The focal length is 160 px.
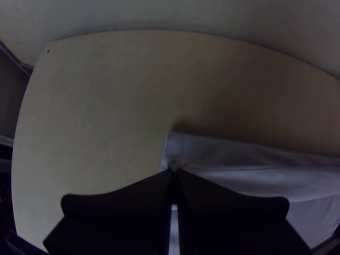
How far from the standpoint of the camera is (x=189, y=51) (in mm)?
235

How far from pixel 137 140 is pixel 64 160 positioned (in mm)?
106

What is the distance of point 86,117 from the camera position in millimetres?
199

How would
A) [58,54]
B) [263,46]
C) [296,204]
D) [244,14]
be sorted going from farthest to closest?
[263,46], [58,54], [244,14], [296,204]

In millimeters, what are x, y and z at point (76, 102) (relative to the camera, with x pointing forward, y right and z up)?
(204, -134, 36)

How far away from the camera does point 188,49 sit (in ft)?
0.774

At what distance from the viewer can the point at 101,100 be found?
206mm

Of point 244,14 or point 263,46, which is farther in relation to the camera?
point 263,46

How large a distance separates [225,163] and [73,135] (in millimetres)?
198

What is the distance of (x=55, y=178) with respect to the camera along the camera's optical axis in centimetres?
17.5

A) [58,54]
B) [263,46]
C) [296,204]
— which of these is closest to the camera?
[296,204]

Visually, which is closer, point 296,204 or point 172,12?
point 296,204

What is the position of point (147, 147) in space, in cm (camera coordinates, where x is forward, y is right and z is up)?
(19.4, -2.7, -2.3)

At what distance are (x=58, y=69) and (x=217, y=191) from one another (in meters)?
0.291

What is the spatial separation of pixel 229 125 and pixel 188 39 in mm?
155

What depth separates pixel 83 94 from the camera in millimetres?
208

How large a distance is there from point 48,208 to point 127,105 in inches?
7.48

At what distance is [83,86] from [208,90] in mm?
183

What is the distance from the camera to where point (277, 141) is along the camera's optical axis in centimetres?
20.4

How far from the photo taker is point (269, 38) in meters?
0.239

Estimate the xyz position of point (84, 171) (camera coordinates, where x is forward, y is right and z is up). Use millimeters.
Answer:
(181, -108, -55)

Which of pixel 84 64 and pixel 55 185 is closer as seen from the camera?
pixel 55 185

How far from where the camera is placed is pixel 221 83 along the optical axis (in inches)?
8.80
